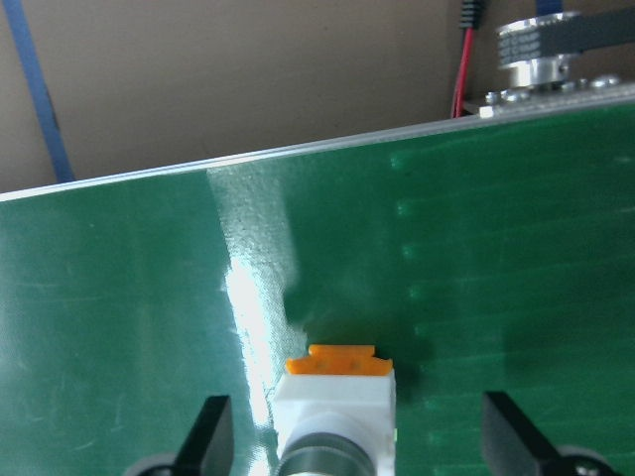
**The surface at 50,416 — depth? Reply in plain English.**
It's 205 millimeters away.

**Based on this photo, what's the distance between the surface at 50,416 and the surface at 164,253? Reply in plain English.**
Straight line: 102 millimeters.

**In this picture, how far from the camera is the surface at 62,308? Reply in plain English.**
Depth: 189 millimeters.

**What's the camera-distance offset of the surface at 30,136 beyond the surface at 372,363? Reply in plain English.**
Roughly 79 millimeters farther from the camera.

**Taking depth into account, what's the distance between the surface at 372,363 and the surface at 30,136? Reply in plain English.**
They're about 214 millimeters apart.

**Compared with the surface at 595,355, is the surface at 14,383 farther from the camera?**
Yes.

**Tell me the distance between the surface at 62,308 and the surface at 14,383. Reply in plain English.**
Estimated: 49 millimeters.

